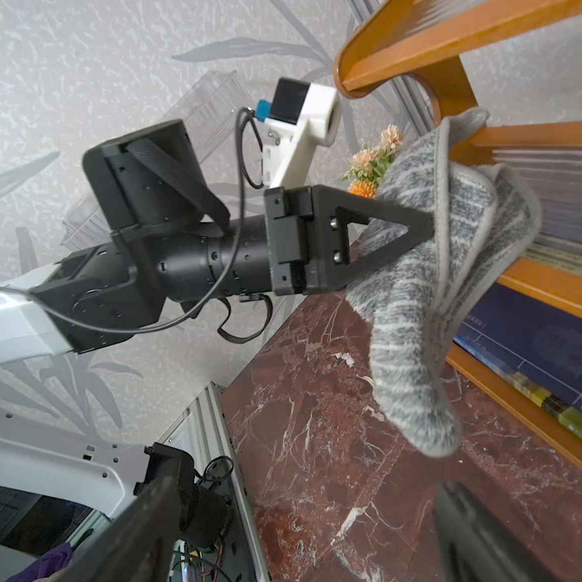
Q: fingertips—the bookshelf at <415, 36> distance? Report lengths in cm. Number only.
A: 25.9
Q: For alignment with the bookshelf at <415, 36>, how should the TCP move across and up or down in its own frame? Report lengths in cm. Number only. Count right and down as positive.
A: (7.2, -13.5)
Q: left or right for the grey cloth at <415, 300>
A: right
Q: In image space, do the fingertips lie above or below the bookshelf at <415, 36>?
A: below
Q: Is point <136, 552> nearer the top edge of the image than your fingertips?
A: no
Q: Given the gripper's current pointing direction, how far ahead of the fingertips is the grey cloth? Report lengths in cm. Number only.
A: 12.9
